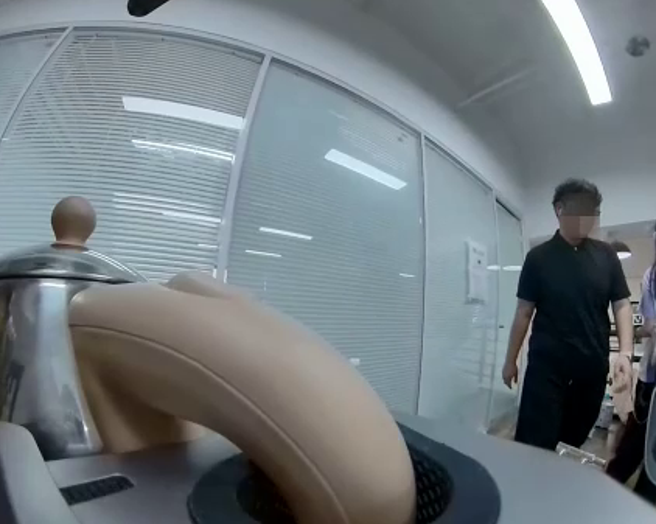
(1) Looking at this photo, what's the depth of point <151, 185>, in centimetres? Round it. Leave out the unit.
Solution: 74
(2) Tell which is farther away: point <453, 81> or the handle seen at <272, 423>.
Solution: point <453, 81>
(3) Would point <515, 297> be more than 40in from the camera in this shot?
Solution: Yes.
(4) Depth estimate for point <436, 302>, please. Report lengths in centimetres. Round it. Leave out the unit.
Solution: 135
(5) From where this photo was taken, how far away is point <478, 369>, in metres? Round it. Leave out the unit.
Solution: 1.55
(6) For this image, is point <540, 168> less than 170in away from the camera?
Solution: Yes.
